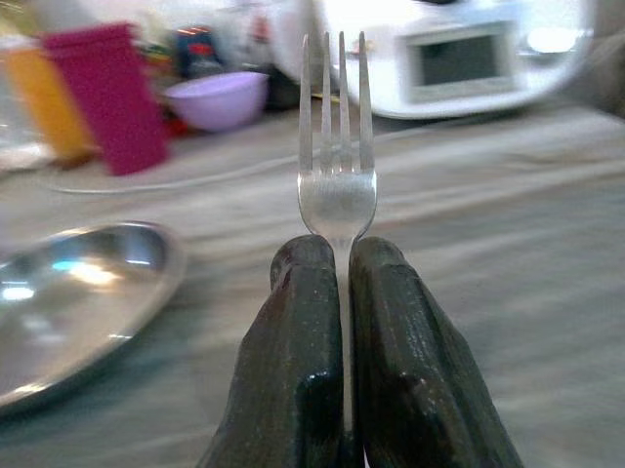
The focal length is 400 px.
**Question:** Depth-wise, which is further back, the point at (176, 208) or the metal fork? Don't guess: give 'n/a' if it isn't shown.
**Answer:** the point at (176, 208)

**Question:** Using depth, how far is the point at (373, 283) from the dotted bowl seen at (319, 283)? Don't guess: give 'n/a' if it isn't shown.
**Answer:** n/a

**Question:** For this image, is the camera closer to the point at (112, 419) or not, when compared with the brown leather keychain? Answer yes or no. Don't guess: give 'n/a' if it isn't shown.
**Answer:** n/a

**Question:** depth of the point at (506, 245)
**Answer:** ~23.7 cm

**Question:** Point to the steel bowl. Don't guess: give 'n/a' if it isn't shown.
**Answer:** (69, 303)

